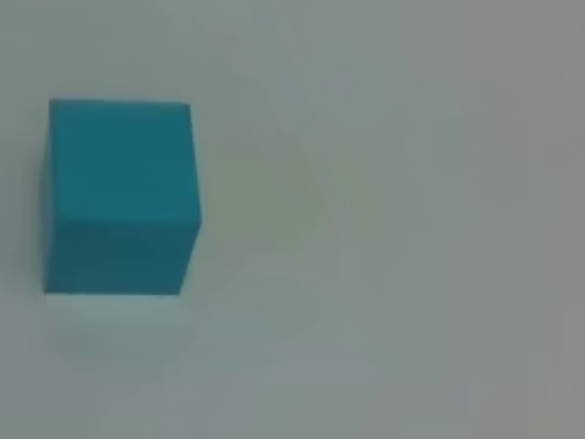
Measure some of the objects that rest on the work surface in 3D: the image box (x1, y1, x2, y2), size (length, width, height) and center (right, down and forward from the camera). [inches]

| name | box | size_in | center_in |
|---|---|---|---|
| blue block | [42, 100, 202, 295] | [1.6, 1.5, 1.6] | [-2.0, -0.1, 15.2] |

